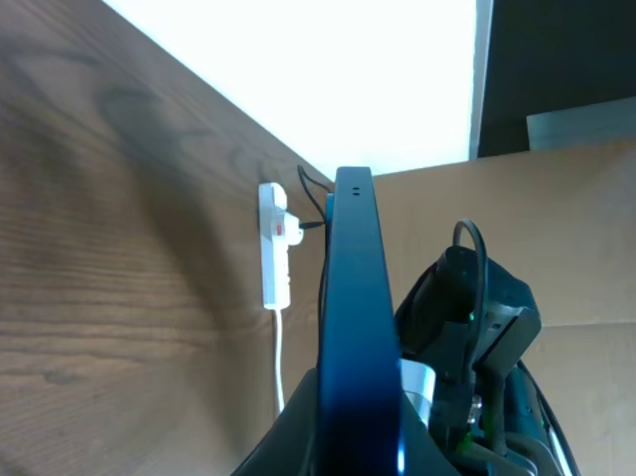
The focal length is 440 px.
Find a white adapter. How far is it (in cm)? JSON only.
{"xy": [280, 232], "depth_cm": 69.4}
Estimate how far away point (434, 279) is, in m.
0.264
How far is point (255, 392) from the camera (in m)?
0.635
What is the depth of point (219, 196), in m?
0.597
